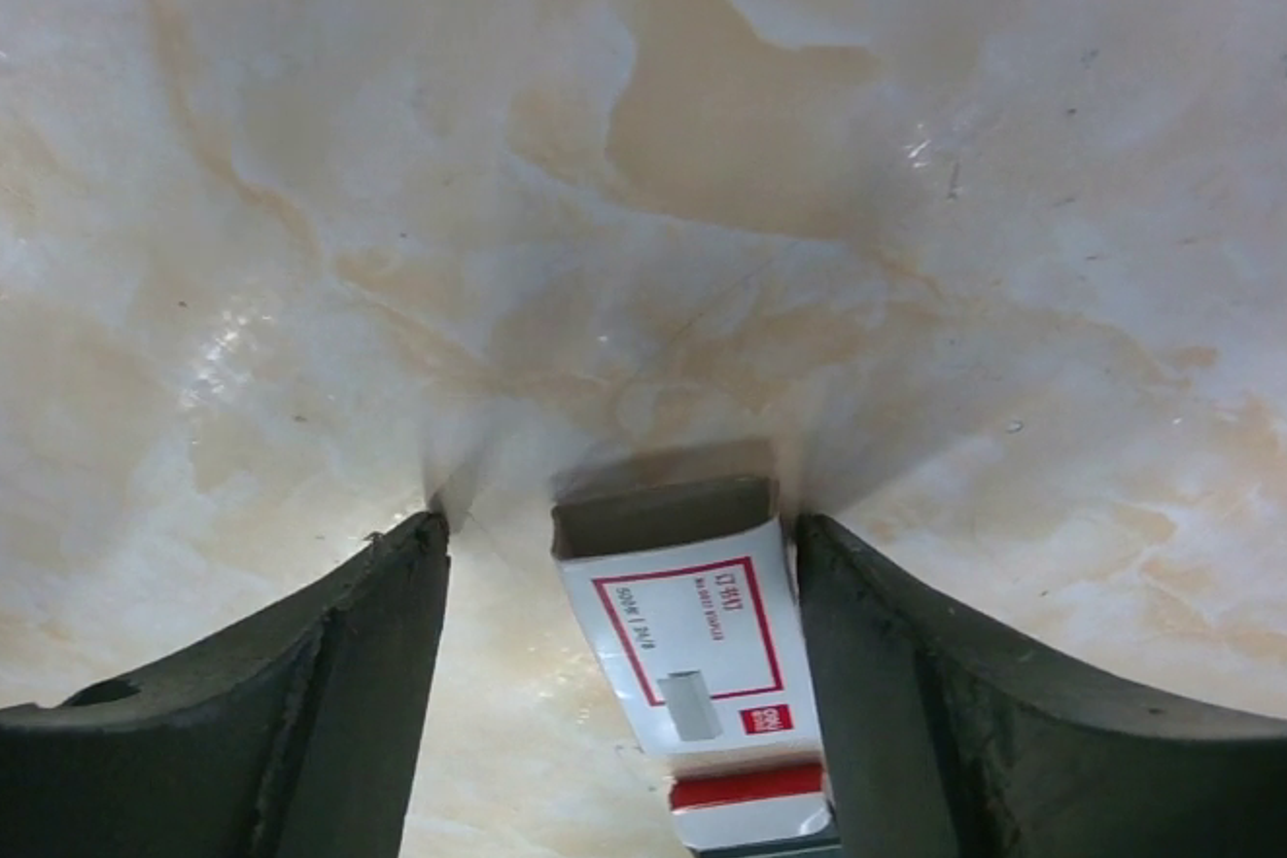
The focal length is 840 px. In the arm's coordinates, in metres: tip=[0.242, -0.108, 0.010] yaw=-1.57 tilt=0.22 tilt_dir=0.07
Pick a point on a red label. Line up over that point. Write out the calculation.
Red label: at (685, 625)
Going straight down, the gripper lands at: (618, 537)
Error right in the image ≈ 0.012 m
Error up in the image ≈ -0.012 m
Image right, in the arm's axes = (cos(yaw), sin(yaw)) = (cos(-1.57), sin(-1.57)) = (0.001, -1.000)
Image up, in the arm's axes = (-sin(yaw), cos(yaw)) = (1.000, 0.001)
Move = error right · image right + error up · image up = 0.012 · (0.001, -1.000) + (-0.012) · (1.000, 0.001) = (-0.012, -0.012) m
New position = tip + move = (0.242, -0.108) + (-0.012, -0.012) = (0.230, -0.120) m
Length of the move = √((-0.012)² + (-0.012)²) = 0.017 m
Lined up already (within 0.02 m)? 0.017 < 0.02, so yes
